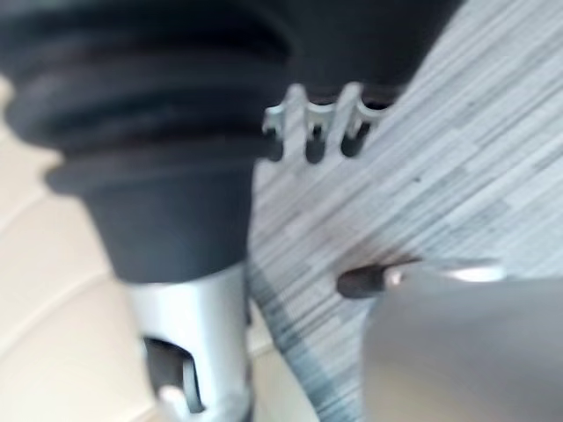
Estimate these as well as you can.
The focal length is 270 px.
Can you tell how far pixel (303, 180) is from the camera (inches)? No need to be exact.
26 in

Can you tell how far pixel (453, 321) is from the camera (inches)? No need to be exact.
6 in

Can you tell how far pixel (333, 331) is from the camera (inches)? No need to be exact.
22 in

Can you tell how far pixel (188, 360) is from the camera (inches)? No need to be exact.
3 in

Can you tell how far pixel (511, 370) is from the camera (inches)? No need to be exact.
4 in

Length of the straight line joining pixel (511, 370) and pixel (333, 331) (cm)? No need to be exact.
49 cm

